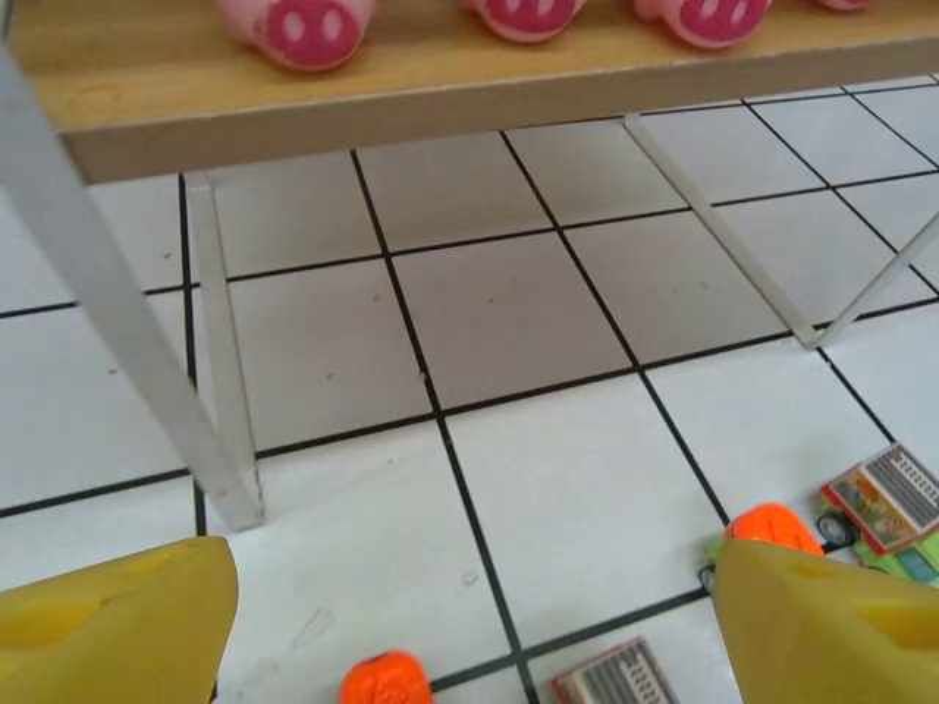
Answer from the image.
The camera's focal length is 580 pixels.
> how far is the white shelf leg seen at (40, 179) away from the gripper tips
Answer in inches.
approx 3.7 in
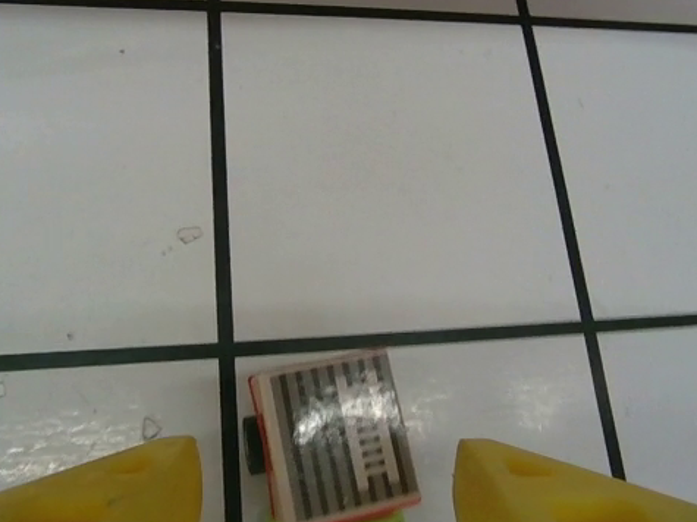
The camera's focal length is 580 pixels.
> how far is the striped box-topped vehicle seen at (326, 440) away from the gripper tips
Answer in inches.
approx 0.5 in
